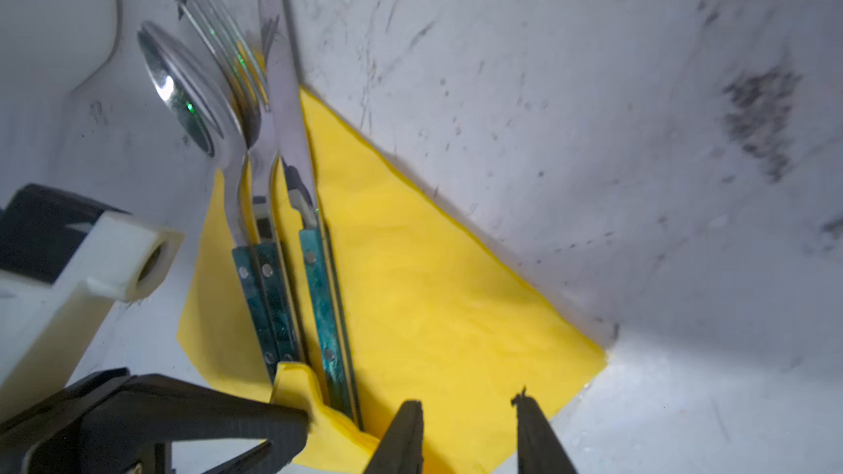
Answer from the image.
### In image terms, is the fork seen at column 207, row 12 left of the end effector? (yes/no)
Yes

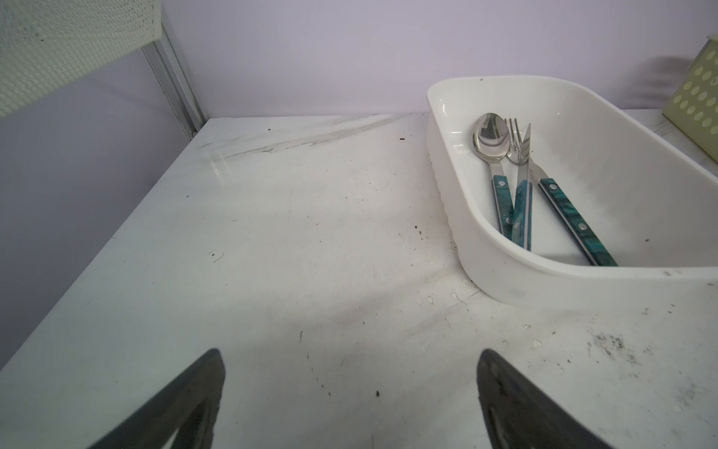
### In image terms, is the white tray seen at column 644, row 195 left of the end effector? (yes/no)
No

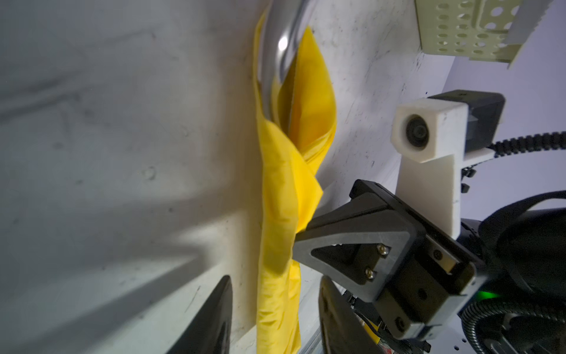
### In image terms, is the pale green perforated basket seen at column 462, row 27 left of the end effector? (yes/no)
No

